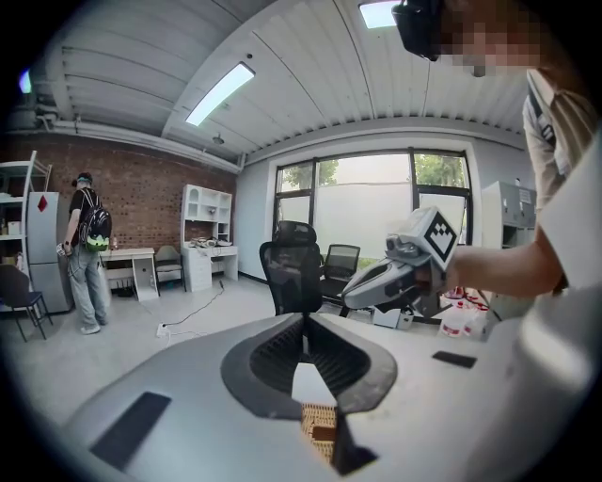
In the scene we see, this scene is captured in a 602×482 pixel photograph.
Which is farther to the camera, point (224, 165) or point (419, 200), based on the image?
point (224, 165)

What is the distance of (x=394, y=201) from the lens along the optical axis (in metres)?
1.97

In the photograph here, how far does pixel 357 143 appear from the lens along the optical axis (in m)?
1.91

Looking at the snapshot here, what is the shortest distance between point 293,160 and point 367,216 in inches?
71.84

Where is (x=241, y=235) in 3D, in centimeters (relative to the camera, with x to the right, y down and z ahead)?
(-143.0, -13.7, 317.7)

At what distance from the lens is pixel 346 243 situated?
239.0cm

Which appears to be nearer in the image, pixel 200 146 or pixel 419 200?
pixel 419 200

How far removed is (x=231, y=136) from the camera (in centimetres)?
216.3

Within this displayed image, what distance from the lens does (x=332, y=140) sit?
6.735 feet

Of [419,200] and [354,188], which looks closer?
[419,200]

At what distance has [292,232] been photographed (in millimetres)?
959

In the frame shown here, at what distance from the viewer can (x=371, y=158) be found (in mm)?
2099

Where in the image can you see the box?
[320, 429]

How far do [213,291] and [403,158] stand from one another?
12.999 feet

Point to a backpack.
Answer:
(96,224)

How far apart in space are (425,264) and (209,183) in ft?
11.79

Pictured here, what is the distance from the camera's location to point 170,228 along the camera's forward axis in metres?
2.10

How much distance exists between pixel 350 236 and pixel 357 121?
74.18 inches

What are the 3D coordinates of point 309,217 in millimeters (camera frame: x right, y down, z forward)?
(148, -450, 2656)
